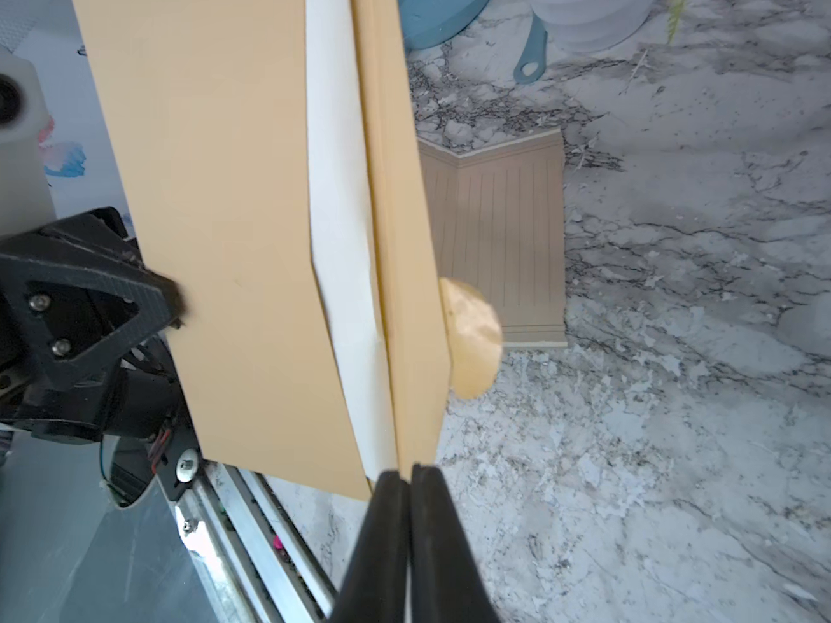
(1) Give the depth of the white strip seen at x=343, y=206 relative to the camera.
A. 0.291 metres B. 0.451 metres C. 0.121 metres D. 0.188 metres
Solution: C
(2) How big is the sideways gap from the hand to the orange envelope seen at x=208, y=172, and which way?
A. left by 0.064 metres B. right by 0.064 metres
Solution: A
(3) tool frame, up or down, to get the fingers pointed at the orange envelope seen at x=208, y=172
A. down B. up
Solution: B
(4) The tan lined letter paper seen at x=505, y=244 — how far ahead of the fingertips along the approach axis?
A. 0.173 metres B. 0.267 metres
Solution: B
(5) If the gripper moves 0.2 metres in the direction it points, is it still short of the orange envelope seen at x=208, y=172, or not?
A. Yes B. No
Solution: B
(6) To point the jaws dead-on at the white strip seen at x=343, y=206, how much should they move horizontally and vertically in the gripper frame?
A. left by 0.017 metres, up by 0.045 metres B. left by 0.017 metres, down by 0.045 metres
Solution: A
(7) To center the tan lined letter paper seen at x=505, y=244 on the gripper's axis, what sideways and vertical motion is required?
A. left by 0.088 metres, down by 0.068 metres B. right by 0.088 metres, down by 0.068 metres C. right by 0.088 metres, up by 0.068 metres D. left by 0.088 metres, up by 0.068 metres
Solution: B
